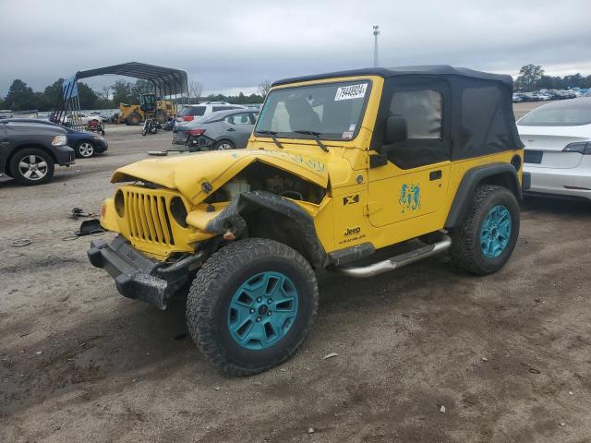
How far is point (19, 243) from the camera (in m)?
6.193
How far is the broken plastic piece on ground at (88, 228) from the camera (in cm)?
416.8
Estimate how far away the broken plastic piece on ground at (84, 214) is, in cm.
752.3
